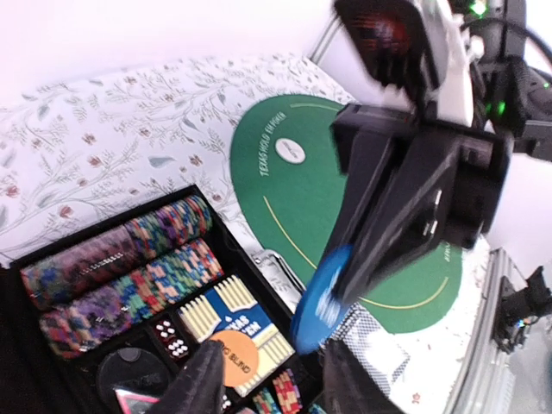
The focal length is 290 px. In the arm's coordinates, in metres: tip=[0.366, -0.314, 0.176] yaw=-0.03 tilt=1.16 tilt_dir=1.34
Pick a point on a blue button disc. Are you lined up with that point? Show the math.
Blue button disc: at (321, 304)
Where the gripper would land if lowered straight down: (192, 378)
Offset right in the picture ≈ 0.018 m
Offset up in the picture ≈ 0.020 m
Picture right, in the arm's axes = (cos(yaw), sin(yaw)) = (cos(-0.03), sin(-0.03)) = (1.000, -0.030)
Picture up, in the arm's axes = (-sin(yaw), cos(yaw)) = (0.030, 1.000)
Move = offset right × picture right + offset up × picture up = 0.018 × (1.000, -0.030) + 0.020 × (0.030, 1.000) = (0.019, 0.019) m
New position = tip + move = (0.366, -0.314) + (0.019, 0.019) = (0.385, -0.295) m
Distance to move = √(0.019² + 0.019²) = 0.027 m
Lined up (within 0.02 m)? 0.027 ≥ 0.02, so no
